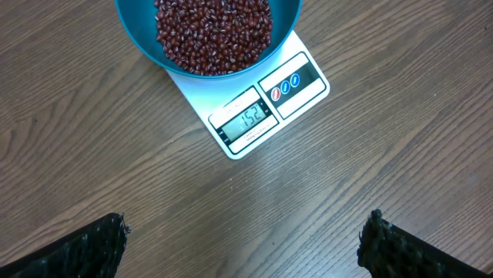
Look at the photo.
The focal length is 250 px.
Teleop check — nudging the hand 0.3 m forward, would it still be short of the bowl at (139, 38)?
1: No
2: Yes
1
how far to the scale at (296, 97) from the fingertips
1: 0.234 m
2: 0.127 m
1
to reach the bowl at (139, 38) do the jaws go right?
1: No
2: Yes
1
In the wrist cam, what up/down offset separates the end effector's pointing axis from the bowl at (139, 38)?
1: down: 0.055 m
2: up: 0.055 m
2
